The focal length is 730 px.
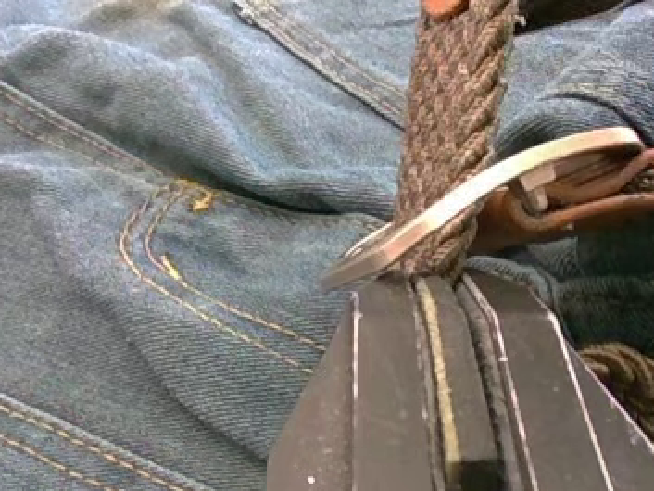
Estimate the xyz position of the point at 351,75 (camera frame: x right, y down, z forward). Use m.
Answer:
(0.008, -0.055, 0.238)

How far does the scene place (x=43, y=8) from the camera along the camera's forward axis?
0.293m

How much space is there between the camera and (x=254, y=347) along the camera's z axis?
159 mm

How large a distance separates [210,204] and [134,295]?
0.117 feet

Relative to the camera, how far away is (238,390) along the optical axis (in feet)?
0.507

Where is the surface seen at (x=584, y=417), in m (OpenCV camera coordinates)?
(0.023, 0.015, 0.061)

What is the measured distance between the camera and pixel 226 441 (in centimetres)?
15.4

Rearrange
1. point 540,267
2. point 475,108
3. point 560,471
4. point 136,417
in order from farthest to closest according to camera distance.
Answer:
1. point 136,417
2. point 540,267
3. point 475,108
4. point 560,471

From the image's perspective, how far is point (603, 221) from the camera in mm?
102

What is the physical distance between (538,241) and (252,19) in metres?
0.191

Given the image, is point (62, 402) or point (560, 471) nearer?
point (560, 471)

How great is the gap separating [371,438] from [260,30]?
225 millimetres

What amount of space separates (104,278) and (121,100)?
0.224ft

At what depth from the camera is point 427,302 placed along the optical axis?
0.077 m

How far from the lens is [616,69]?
13.3 centimetres

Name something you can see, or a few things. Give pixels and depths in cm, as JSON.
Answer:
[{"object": "braided belt", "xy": [451, 86], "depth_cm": 9.4}, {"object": "silver buckle", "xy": [478, 199], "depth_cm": 8.9}]

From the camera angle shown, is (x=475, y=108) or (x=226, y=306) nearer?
(x=475, y=108)

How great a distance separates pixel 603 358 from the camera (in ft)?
0.325
